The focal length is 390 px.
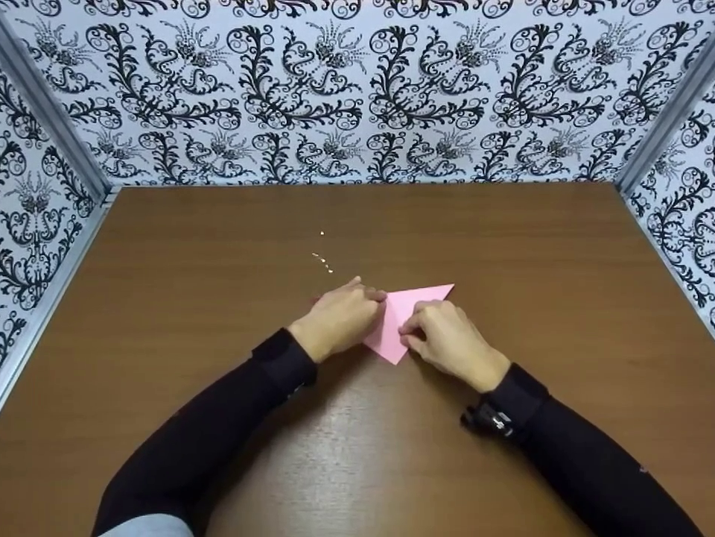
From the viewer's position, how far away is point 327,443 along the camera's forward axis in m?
0.53

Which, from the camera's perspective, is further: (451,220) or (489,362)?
(451,220)

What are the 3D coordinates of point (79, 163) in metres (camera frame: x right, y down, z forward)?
(-0.592, -0.223, 0.824)

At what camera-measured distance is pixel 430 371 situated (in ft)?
1.95

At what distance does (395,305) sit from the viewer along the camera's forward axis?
667mm

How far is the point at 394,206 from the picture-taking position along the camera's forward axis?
850 millimetres

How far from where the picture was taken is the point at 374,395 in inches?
22.49

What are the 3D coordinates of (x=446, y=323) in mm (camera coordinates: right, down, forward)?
(121, 75, 531)

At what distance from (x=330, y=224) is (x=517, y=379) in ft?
1.53

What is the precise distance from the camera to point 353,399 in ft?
1.85

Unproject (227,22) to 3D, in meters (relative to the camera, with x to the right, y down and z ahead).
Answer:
(-0.210, -0.396, 0.625)

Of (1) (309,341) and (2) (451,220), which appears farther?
(2) (451,220)

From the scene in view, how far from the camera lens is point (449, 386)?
0.58 meters

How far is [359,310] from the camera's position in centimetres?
54.1

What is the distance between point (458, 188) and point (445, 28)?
342 mm

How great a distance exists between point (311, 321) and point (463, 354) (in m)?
0.20

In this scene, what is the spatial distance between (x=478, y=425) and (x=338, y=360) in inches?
8.70

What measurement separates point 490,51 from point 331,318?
21.09 inches

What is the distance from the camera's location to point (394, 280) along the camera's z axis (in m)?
0.71

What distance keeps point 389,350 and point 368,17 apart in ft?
1.74
